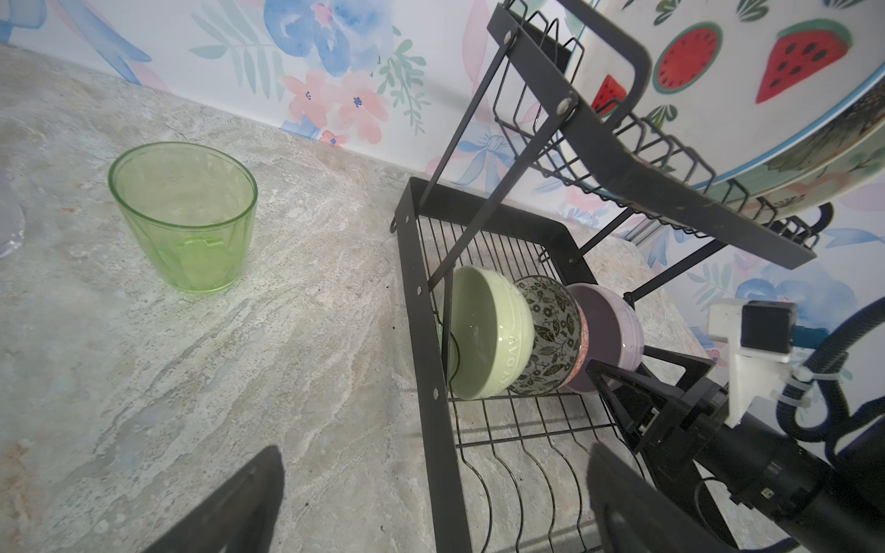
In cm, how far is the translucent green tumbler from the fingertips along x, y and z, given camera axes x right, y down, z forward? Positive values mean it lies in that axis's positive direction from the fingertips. -16.6, -7.9, 11.0
